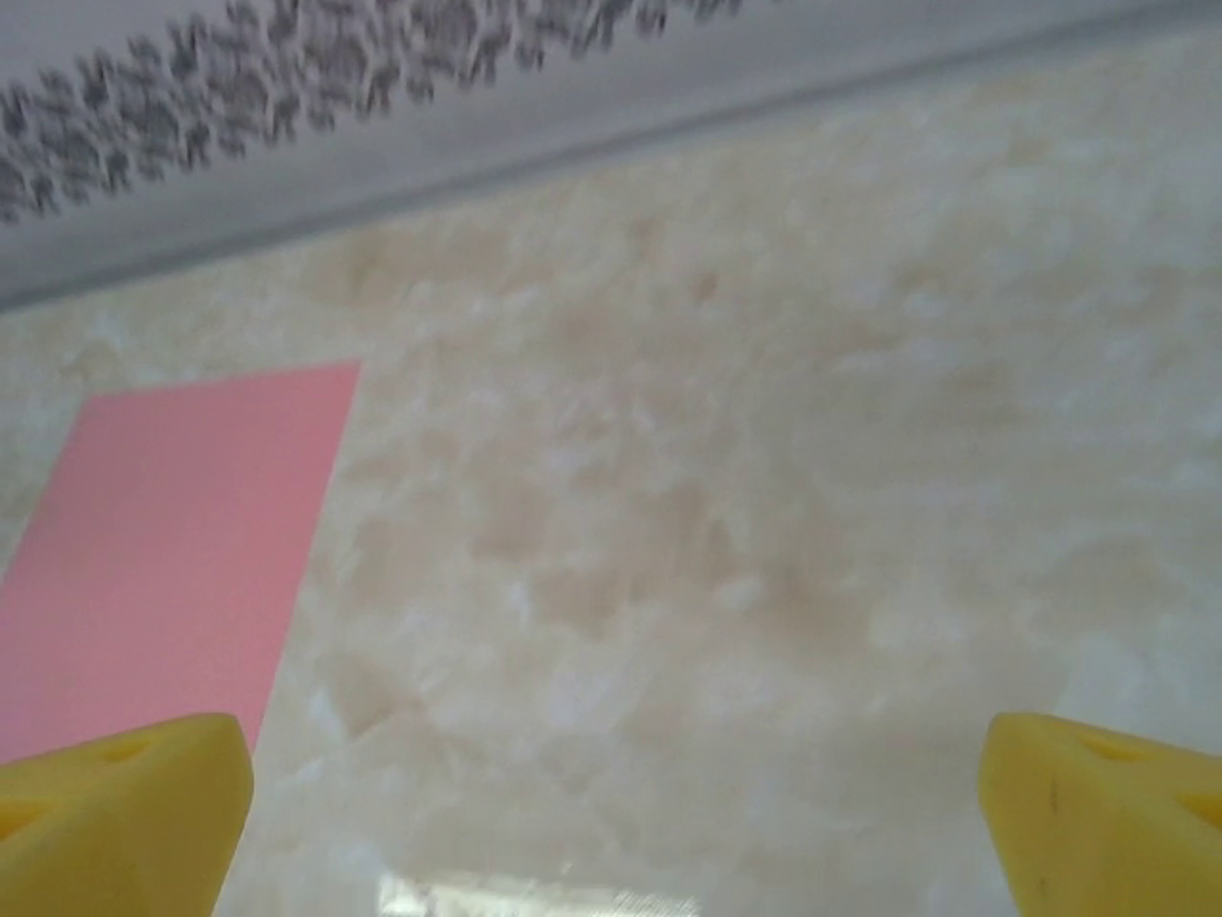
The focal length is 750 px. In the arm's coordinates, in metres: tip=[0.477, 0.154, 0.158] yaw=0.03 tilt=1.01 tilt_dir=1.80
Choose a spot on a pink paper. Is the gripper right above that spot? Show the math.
Pink paper: pixel (149, 583)
Where the gripper would land: (766, 832)
Error right in the image ≈ -0.254 m
Error up in the image ≈ 0.104 m
Image right, in the arm's axes = (cos(yaw), sin(yaw)) = (cos(0.03), sin(0.03)) = (1.000, 0.030)
Image up, in the arm's axes = (-sin(yaw), cos(yaw)) = (-0.030, 1.000)
Move = error right × image right + error up × image up = -0.254 × (1.000, 0.030) + 0.104 × (-0.030, 1.000) = (-0.257, 0.096) m
New position = tip + move = (0.477, 0.154) + (-0.257, 0.096) = (0.220, 0.250) m
Distance to move = √((-0.257)² + 0.096²) = 0.274 m
Lined up (within 0.02 m)? 0.274 ≥ 0.02, so no
